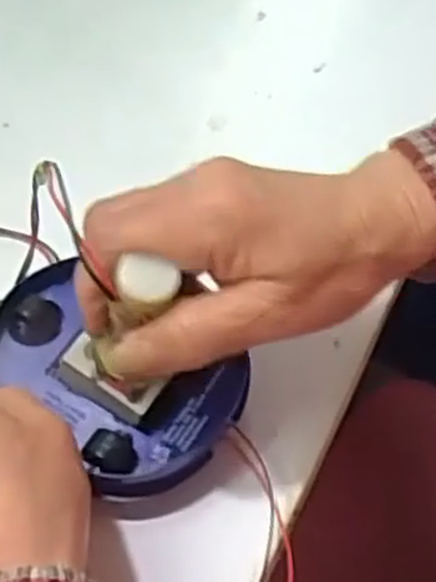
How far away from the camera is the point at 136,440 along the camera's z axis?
0.349 metres

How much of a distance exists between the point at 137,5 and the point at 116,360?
0.330m

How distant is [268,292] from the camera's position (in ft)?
0.954

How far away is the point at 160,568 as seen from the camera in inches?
13.14

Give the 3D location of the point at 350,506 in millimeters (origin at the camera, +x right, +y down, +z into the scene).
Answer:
(78, 128, 530)

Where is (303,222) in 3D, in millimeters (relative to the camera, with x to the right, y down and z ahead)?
(28, -23, 290)

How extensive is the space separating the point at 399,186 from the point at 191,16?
0.291 metres

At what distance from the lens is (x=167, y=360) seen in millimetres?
298

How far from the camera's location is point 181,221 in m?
0.285

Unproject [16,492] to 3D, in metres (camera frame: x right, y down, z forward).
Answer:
(-0.063, 0.063, 0.266)

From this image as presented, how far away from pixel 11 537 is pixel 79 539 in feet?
0.086

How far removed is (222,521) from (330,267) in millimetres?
118

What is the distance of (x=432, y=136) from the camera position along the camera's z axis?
1.063ft

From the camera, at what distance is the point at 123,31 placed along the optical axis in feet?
1.797

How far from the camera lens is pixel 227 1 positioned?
0.568m

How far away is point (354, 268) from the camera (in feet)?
0.979
